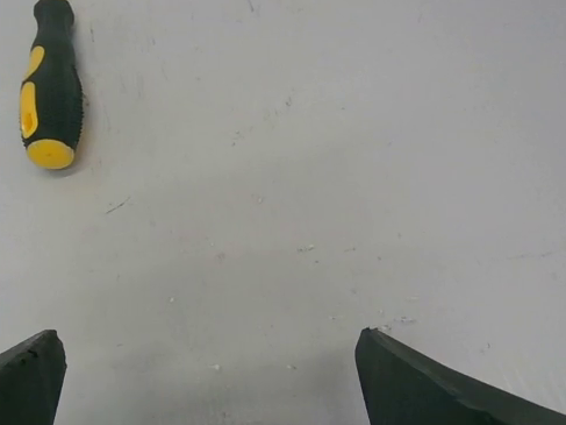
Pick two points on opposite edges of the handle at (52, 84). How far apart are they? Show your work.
Physical size ≈ 2.8 cm
Endpoints: (21, 84), (80, 84)
Apparent size = 80 − 21 = 59 px
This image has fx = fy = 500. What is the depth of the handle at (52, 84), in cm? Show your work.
Depth = focal length × physical size / apparent size = 500 × 2.8 / 59 = 23.7 cm
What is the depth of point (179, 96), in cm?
25.2
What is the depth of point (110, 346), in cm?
21.7
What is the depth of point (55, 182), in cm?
24.7
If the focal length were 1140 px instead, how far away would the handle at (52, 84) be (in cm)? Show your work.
Depth = focal length × physical size / apparent size = 1140 × 2.8 / 59 = 54.1 cm
